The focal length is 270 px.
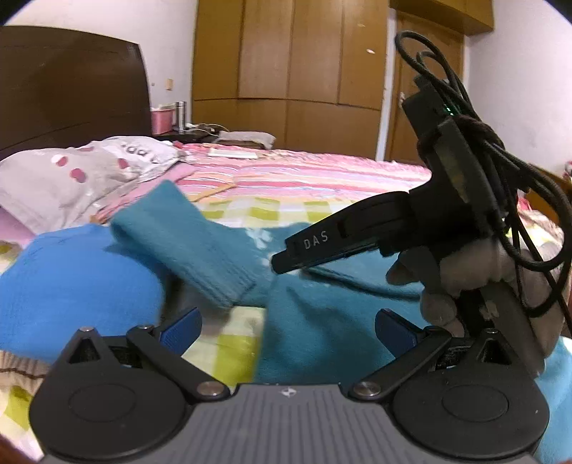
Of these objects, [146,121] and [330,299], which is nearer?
[330,299]

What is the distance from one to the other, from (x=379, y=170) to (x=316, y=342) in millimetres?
928

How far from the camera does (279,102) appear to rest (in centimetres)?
200.7

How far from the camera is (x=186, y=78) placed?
1.80 meters

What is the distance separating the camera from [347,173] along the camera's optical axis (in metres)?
0.89

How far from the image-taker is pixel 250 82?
1913 millimetres

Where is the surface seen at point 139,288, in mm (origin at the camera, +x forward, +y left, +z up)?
(199, 125, -34)

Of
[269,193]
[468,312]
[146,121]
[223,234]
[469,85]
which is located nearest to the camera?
[468,312]

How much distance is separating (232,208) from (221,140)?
0.98 m

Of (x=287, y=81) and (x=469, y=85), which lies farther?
(x=469, y=85)

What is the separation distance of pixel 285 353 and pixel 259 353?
2.2 cm

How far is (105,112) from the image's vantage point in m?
0.82

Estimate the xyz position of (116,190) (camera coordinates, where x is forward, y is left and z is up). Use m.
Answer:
(0.491, 0.379, 0.127)

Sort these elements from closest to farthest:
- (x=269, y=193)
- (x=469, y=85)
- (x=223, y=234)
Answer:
(x=223, y=234) < (x=269, y=193) < (x=469, y=85)

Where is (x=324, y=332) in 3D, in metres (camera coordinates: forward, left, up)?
(0.242, -0.034, -0.080)

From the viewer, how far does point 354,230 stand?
137mm

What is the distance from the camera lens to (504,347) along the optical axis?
0.07 m

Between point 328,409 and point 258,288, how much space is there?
0.805 feet

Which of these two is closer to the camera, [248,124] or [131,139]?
[131,139]

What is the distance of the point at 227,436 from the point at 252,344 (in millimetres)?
208

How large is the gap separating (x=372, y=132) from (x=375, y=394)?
245.1 centimetres

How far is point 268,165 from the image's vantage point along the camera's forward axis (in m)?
0.93

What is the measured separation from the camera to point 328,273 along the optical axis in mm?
302
